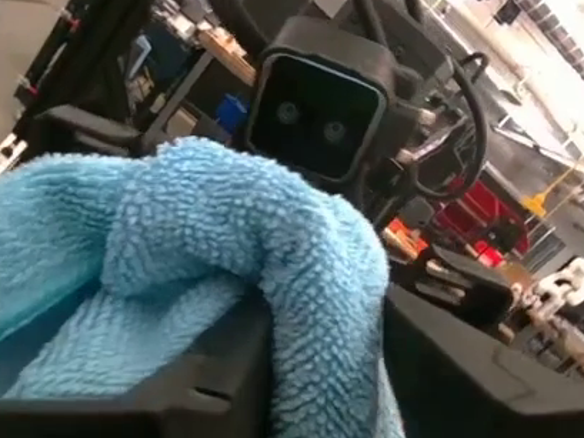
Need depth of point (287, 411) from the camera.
Estimated at 8.4cm.
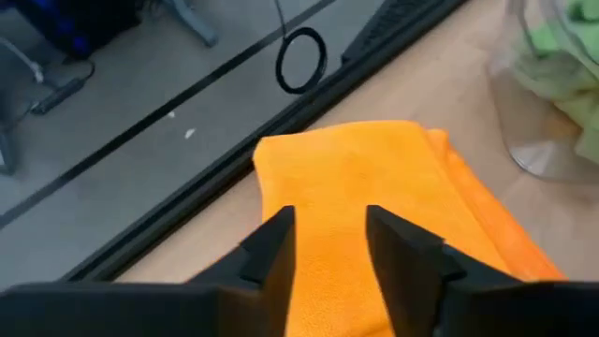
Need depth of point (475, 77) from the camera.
Estimated at 30.4cm.
